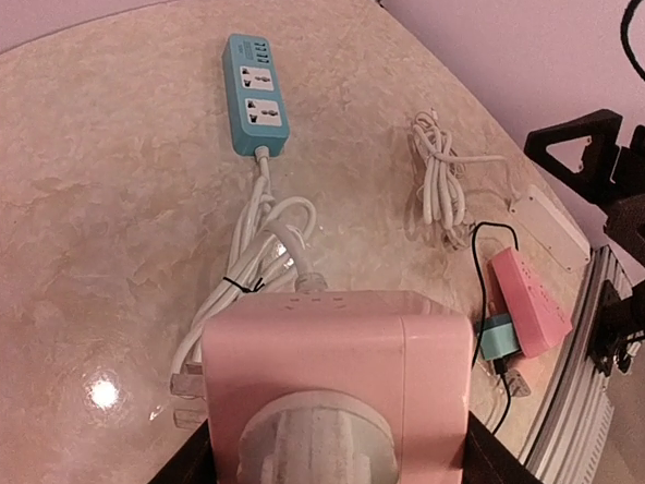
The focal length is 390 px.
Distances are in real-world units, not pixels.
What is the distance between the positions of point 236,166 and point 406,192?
198mm

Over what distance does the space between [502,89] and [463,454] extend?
0.76m

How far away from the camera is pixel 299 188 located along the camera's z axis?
0.37 m

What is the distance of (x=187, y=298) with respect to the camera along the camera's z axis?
11.13 inches

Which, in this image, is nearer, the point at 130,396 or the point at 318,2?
the point at 130,396

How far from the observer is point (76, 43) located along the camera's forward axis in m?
0.33

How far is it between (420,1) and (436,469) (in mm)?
846

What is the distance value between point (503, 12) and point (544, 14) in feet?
0.26

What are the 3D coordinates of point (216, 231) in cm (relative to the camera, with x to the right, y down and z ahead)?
(-9.0, -0.9, 31.7)

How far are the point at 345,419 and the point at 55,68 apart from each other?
1.415 feet

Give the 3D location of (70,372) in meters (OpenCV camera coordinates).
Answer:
(-0.178, 0.091, 0.220)

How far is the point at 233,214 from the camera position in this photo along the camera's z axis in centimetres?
33.1

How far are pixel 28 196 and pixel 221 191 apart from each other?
17.4 centimetres

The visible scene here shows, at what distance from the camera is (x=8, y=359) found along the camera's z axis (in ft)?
0.66

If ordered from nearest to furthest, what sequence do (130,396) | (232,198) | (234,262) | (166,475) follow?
(166,475) → (130,396) → (234,262) → (232,198)

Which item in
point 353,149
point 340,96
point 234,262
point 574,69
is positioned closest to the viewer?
point 234,262

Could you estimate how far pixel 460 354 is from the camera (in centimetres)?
7.7

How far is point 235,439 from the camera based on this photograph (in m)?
0.07

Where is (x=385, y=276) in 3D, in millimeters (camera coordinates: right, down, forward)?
(61, 33, 372)

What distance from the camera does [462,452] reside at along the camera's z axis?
7.7 centimetres

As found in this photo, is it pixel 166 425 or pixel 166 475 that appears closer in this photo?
pixel 166 475

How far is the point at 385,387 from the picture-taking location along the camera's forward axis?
76 mm

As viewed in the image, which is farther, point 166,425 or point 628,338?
point 628,338
